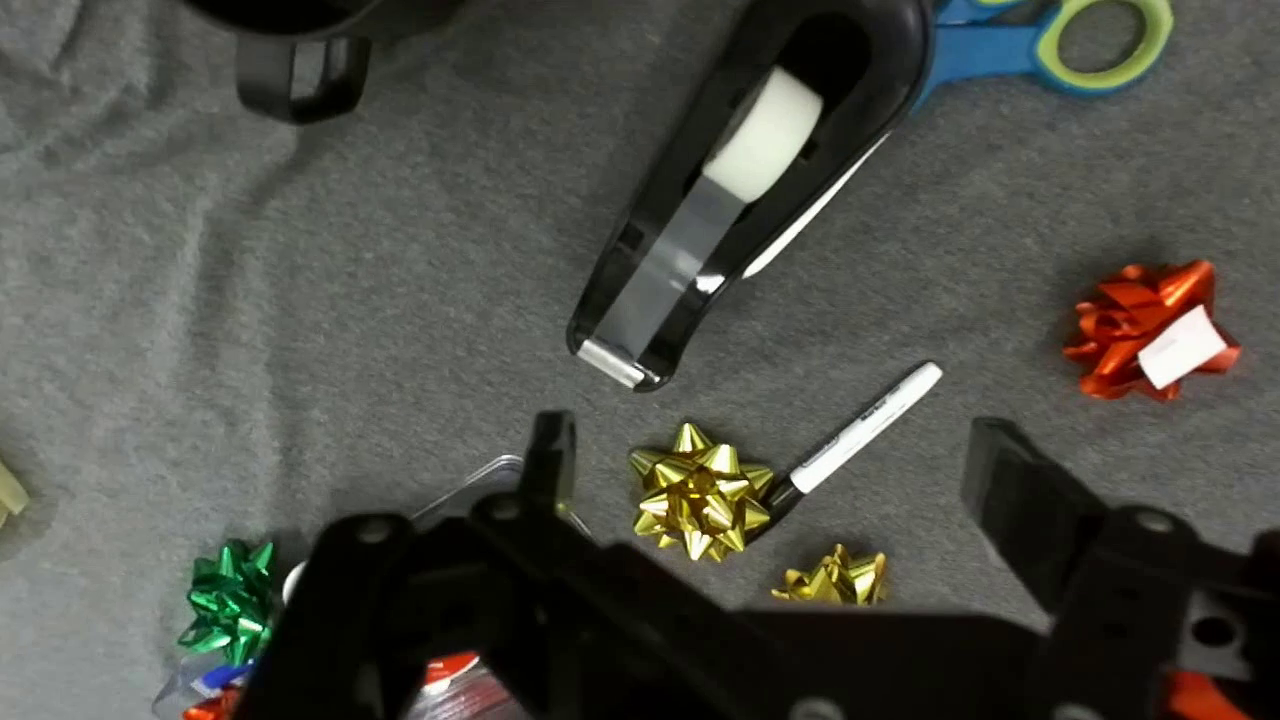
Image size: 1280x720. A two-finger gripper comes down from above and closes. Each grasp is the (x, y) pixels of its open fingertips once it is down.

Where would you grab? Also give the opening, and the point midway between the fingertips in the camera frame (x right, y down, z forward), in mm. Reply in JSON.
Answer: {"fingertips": [[1063, 402], [1214, 238]], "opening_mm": 89, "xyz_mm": [216, -17, 321]}

